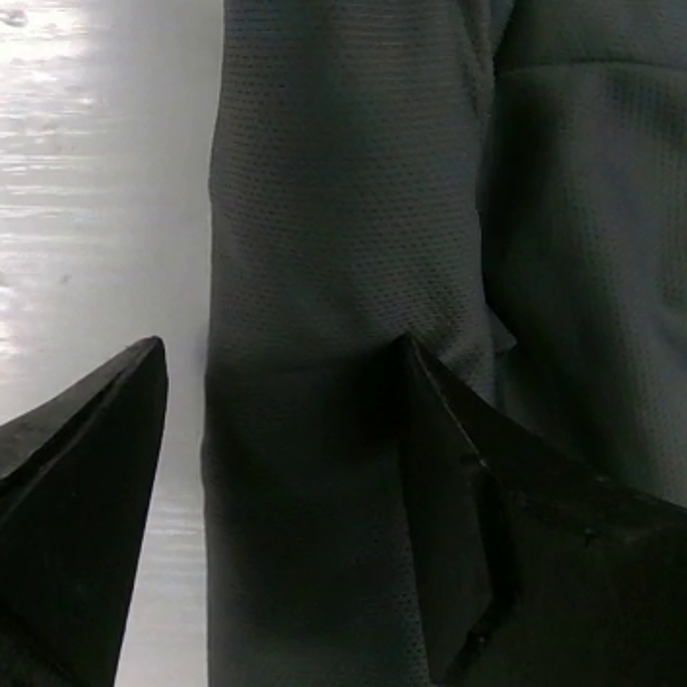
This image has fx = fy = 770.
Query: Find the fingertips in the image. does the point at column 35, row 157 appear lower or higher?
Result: higher
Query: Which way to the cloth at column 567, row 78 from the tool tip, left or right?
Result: right
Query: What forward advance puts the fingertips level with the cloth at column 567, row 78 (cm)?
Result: 3.8 cm
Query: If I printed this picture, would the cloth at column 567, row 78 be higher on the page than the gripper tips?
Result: yes
